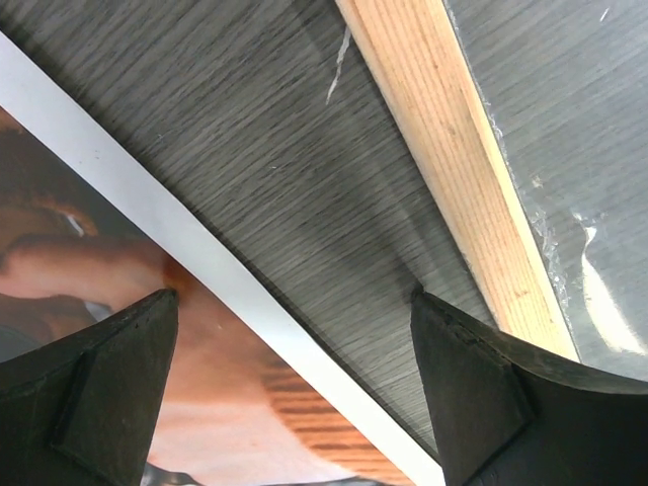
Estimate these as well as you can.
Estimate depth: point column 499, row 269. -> Looks like 13.6 cm.
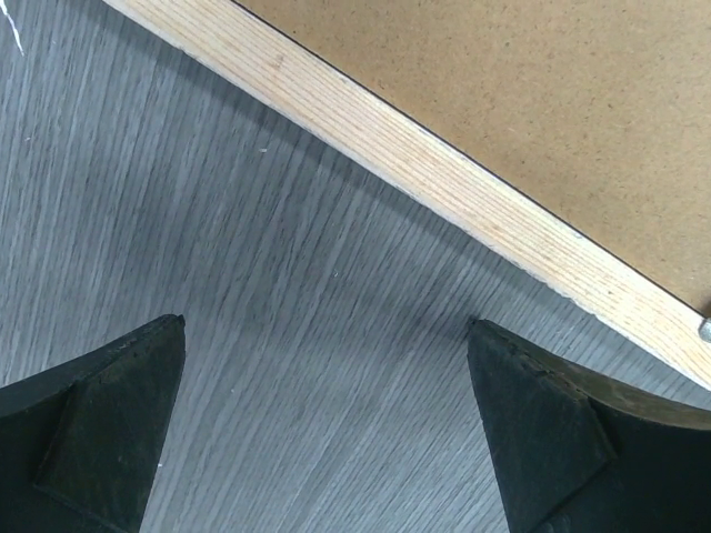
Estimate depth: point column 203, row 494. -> Looks like 18.5 cm.
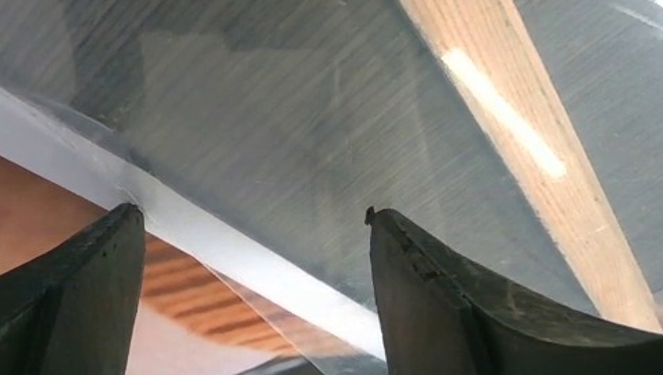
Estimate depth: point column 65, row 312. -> Looks like 8.8 cm.
